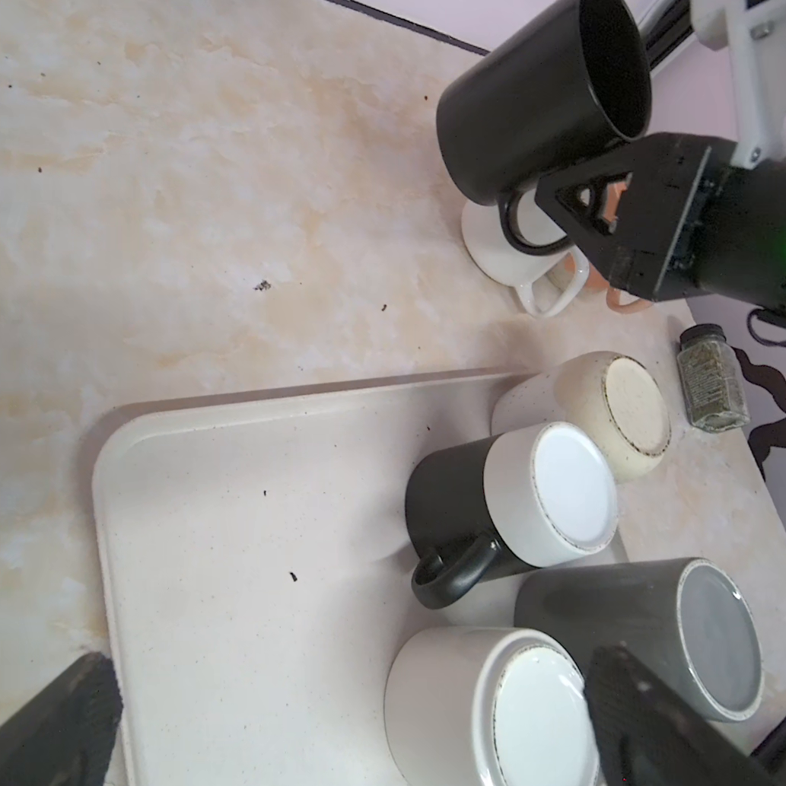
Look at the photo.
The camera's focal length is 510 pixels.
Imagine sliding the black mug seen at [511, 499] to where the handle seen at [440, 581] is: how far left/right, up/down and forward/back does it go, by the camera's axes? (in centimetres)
3.6 to the left, then 4.3 down, then 0.6 forward

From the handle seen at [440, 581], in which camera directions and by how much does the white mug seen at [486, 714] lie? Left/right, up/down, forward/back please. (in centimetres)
1.3 to the right, then 4.2 down, then 4.3 back

